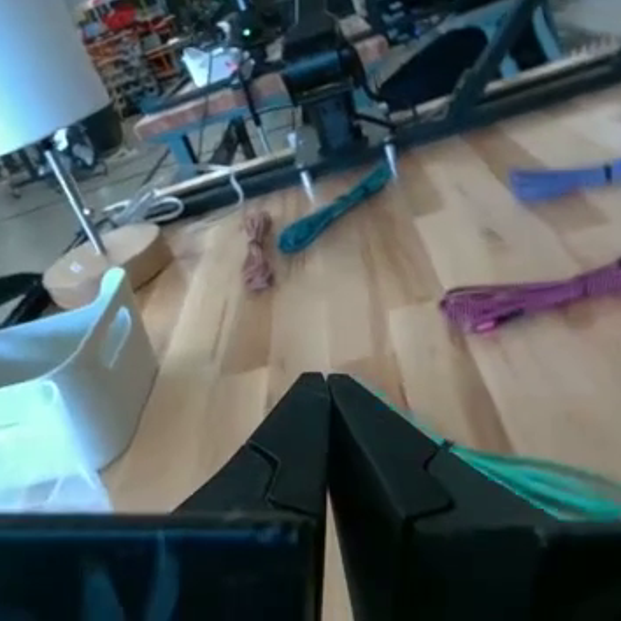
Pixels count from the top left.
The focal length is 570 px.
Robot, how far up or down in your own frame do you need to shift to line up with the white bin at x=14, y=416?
4.5 in down
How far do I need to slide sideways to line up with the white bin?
6.5 in to the left
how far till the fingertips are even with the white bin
approximately 7.5 in
